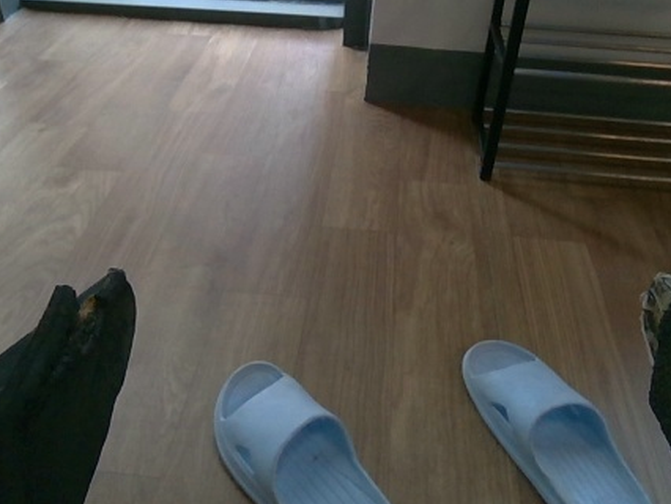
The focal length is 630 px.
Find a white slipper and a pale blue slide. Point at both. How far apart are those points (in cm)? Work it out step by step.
White slipper: at (287, 451), depth ≈ 56.3 cm
Pale blue slide: at (545, 426), depth ≈ 58.2 cm
Gap in the image plane ≈ 24.0 cm
Depth gap = 58.2 - 56.3 = 1.9 cm
Total distance = √(gap in the image plane² + depth gap²) = √(24.0² + 1.9²) = 24.1 cm
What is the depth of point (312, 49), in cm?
134.9
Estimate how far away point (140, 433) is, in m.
0.618
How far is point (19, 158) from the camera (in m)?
1.004
